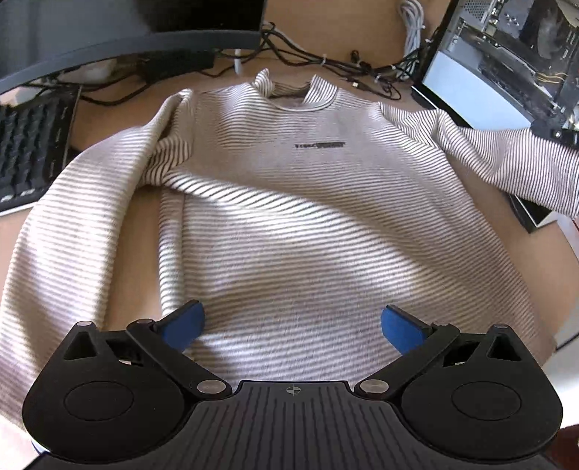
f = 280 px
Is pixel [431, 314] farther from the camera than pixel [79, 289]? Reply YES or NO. YES
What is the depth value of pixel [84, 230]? around 13.7 centimeters
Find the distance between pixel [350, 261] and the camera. around 18.1 centimeters
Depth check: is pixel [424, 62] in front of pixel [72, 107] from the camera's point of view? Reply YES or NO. NO
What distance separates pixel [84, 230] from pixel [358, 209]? around 19.8 centimeters
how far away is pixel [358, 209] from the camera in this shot around 21.8 centimeters
